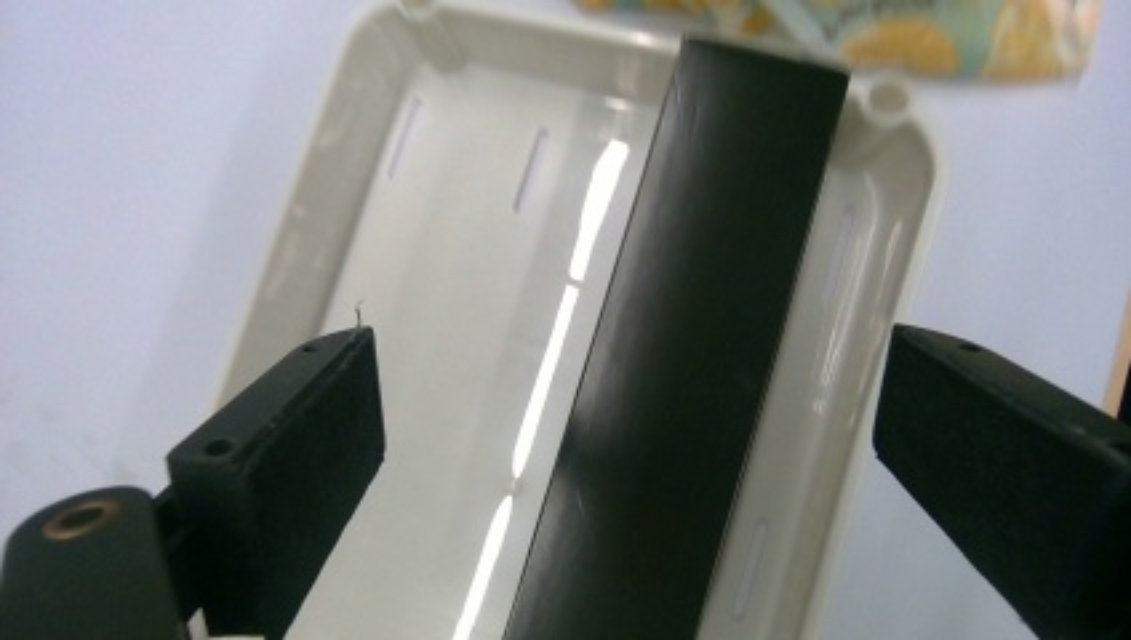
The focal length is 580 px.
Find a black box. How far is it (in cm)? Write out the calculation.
Pixel: (692, 332)
Edges: (596, 332), (768, 383)
Size in pixels = √((768 - 596)² + (383 - 332)²) = 179 px
Actual size ≈ 4.5 cm
Depth = focal length · actual size / size in pixels = 580 · 4.5 / 179 = 14.6 cm
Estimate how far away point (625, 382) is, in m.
0.151
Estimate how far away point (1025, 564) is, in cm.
6.9
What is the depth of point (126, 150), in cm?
25.8
